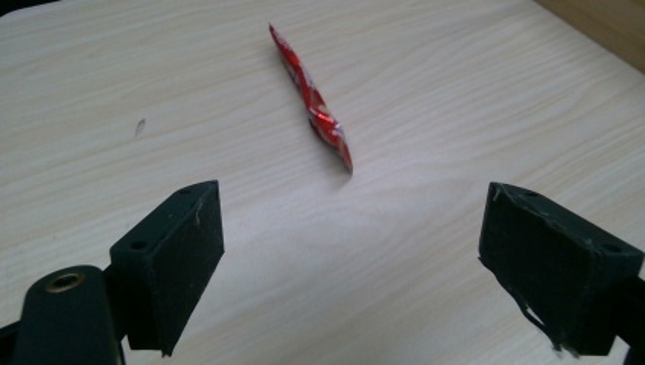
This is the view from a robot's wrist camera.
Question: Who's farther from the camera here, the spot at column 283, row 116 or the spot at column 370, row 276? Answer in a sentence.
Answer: Checking the spot at column 283, row 116 against the spot at column 370, row 276, the farther from the camera turns out to be the spot at column 283, row 116.

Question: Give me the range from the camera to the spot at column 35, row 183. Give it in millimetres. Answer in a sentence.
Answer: The distance between the lens and the spot at column 35, row 183 is 218 millimeters.

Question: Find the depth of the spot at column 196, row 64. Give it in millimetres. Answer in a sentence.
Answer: The range from the camera to the spot at column 196, row 64 is 281 millimeters.

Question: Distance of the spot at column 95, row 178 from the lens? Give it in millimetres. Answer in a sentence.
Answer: From the look of it, the spot at column 95, row 178 is 219 millimeters from the camera.

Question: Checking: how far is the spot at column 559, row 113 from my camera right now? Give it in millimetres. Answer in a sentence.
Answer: The camera sees the spot at column 559, row 113 at a depth of 247 millimeters.

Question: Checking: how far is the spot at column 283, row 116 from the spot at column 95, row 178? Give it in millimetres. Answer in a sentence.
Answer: The straight-line distance between the spot at column 283, row 116 and the spot at column 95, row 178 is 135 millimeters.

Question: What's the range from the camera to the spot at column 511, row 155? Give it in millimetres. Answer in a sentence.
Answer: The estimated depth of the spot at column 511, row 155 from the camera is 226 millimeters.

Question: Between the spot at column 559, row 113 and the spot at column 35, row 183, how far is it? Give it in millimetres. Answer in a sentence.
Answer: The estimated distance from the spot at column 559, row 113 to the spot at column 35, row 183 is 373 millimeters.

